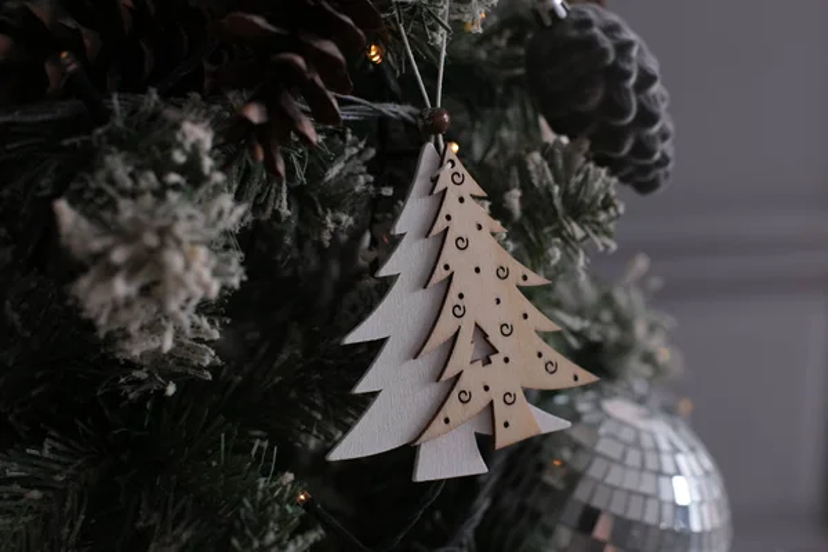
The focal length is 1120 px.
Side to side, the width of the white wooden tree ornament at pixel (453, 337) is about 7.3 cm.
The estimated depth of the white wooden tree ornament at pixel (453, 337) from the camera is 32.7 cm.
